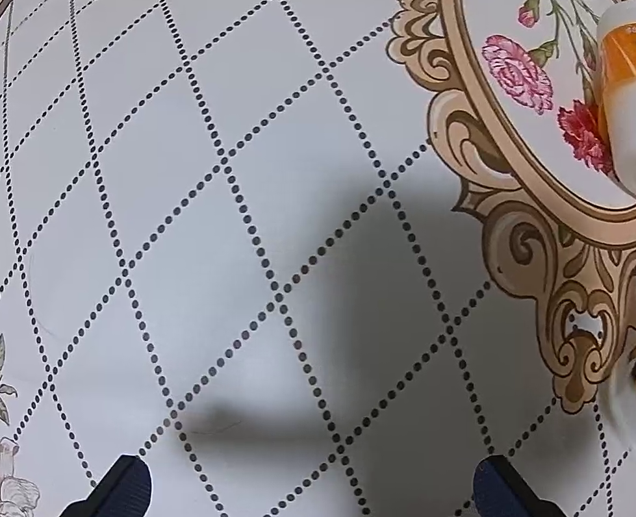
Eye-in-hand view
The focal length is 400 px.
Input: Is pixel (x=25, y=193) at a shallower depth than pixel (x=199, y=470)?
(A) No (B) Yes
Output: A
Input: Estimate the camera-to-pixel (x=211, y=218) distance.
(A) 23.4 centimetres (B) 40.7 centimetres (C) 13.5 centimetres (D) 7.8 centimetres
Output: A
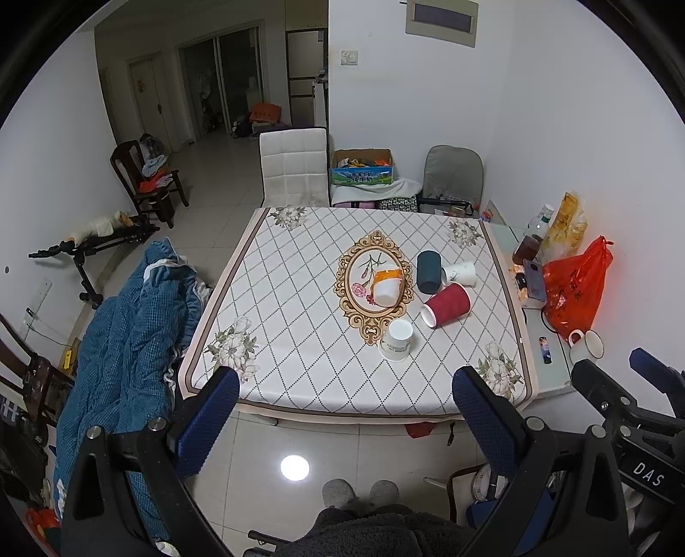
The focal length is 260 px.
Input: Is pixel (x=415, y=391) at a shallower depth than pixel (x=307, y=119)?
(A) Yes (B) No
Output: A
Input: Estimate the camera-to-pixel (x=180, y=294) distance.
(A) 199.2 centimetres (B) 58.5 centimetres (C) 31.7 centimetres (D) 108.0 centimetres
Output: D
